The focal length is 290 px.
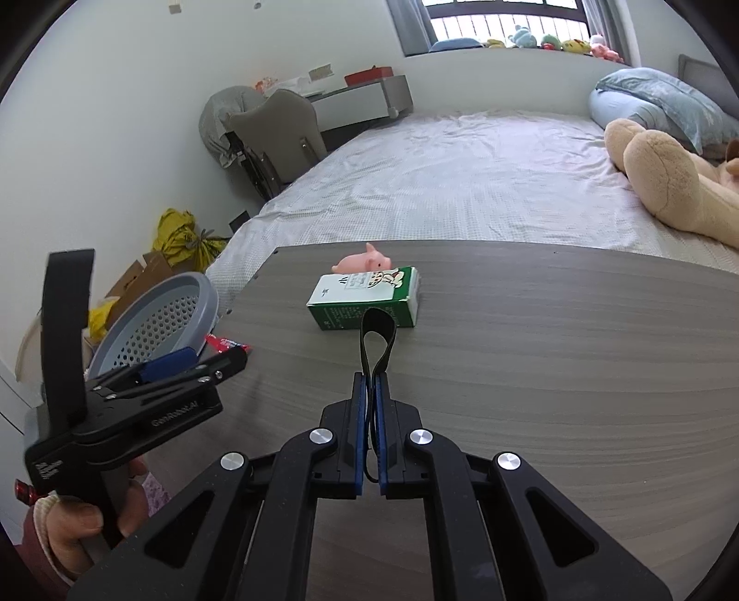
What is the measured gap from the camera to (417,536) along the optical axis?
0.109m

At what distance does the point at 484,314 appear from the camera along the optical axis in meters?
0.195

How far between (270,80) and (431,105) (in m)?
0.959

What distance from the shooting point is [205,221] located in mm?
1380

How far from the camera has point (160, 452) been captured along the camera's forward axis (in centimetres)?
18.1

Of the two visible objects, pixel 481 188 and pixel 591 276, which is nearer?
pixel 591 276

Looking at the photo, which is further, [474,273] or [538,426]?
[474,273]

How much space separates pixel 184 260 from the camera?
47.11 inches

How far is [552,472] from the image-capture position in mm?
109

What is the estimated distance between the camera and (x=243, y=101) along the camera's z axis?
1.117 m

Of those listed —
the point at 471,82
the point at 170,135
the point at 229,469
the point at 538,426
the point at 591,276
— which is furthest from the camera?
the point at 471,82

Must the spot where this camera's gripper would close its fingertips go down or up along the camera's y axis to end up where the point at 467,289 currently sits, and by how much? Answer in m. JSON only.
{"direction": "up", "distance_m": 0.053}

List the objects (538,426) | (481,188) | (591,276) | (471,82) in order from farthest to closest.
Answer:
(471,82) > (481,188) > (591,276) > (538,426)

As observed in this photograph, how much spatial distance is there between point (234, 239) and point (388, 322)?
717mm

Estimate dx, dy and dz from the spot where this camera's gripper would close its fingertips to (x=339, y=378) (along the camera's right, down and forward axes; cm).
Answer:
(-2.3, 1.2, 6.5)

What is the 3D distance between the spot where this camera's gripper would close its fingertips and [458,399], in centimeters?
6.2

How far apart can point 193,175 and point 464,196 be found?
1480mm

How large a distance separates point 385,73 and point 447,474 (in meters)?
1.711

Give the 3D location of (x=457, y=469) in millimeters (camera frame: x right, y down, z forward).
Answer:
(23, 41, 63)

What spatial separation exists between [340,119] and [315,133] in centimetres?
24.5

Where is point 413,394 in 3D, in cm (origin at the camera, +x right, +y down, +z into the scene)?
(2.7, 5.2, 17.0)

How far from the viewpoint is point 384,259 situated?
9.31 inches

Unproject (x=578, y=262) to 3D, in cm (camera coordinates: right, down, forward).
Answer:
(18.5, -4.2, 19.9)

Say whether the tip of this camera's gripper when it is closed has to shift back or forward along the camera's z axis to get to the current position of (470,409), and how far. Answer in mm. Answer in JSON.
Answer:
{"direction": "forward", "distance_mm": 22}

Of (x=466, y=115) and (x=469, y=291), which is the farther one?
(x=466, y=115)

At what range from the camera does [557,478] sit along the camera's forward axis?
0.345 ft

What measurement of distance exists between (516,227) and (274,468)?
46.6 cm
